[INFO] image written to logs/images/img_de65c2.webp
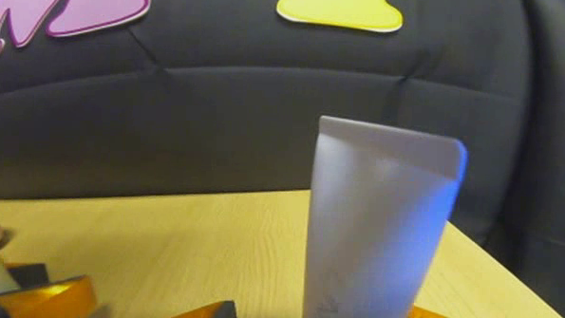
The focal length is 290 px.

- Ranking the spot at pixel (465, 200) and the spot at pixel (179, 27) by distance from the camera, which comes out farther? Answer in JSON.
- {"answer": "spot at pixel (465, 200)"}
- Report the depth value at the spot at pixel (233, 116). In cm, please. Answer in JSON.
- {"answer_cm": 36.5}
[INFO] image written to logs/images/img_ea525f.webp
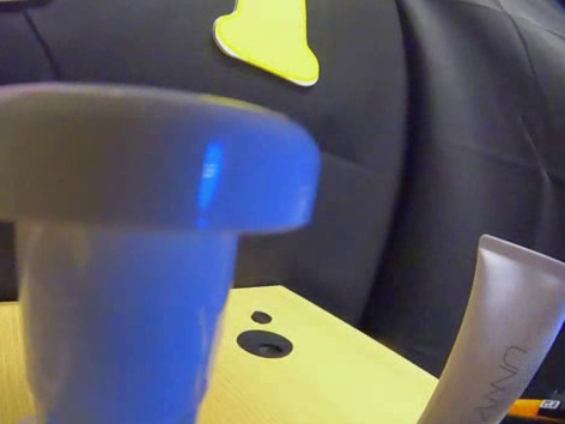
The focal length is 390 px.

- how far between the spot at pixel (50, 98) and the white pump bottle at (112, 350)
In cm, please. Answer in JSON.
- {"answer_cm": 3.7}
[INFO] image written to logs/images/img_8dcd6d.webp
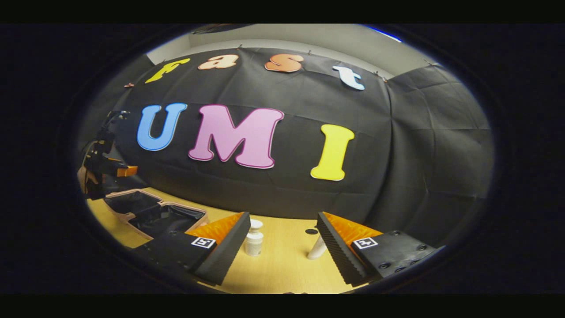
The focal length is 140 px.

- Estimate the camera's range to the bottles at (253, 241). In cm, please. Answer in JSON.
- {"answer_cm": 29.2}
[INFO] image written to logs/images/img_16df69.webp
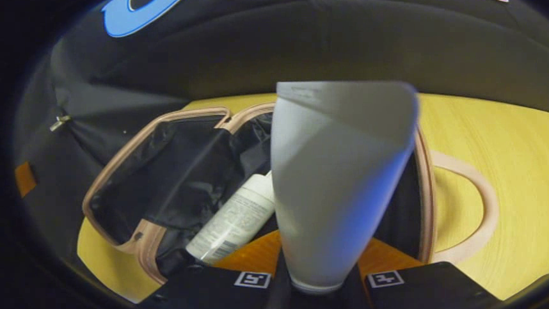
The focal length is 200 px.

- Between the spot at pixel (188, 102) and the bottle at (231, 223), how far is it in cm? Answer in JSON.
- {"answer_cm": 59.9}
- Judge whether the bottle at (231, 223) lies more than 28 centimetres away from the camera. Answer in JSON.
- {"answer": false}
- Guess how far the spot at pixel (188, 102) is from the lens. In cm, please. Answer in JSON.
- {"answer_cm": 61.1}
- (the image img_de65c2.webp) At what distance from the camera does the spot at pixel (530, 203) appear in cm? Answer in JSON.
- {"answer_cm": 38.2}
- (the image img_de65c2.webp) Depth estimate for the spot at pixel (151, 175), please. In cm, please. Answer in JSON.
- {"answer_cm": 39.3}
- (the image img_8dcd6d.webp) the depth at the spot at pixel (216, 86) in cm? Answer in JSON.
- {"answer_cm": 42.4}
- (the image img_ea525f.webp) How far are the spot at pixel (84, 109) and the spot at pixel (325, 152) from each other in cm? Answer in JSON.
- {"answer_cm": 49.0}
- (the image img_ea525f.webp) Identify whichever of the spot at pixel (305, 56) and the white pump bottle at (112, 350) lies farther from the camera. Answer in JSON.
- {"answer": "spot at pixel (305, 56)"}
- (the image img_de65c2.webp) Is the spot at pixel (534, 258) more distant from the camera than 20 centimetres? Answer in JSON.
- {"answer": true}
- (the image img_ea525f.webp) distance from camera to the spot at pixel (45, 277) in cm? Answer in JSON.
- {"answer_cm": 4.2}
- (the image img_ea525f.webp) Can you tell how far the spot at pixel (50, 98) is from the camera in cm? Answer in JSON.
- {"answer_cm": 3.6}
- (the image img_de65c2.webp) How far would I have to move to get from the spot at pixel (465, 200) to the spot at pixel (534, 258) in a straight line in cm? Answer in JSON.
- {"answer_cm": 21.0}
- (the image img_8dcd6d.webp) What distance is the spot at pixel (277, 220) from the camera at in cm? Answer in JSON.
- {"answer_cm": 57.4}
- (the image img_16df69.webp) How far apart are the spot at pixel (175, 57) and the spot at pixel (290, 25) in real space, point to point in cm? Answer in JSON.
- {"answer_cm": 33.2}
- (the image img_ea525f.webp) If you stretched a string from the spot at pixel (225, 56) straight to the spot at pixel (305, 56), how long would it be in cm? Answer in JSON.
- {"answer_cm": 12.2}
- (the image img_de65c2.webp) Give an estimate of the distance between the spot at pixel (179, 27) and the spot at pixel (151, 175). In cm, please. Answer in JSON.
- {"answer_cm": 24.3}
